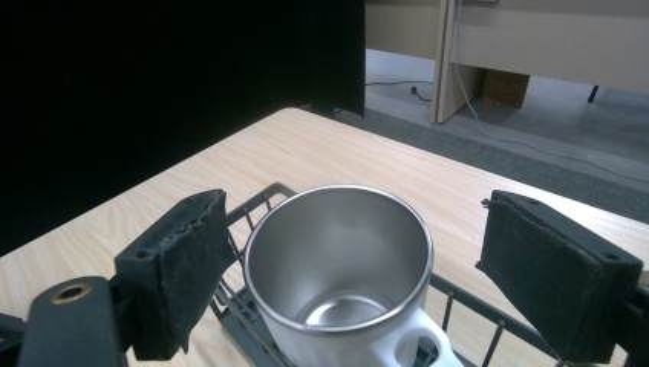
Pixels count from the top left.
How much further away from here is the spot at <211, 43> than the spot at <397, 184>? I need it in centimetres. 46.8
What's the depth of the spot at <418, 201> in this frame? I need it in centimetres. 38.7
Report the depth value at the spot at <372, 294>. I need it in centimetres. 21.1
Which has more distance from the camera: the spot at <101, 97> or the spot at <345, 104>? spot at <345, 104>
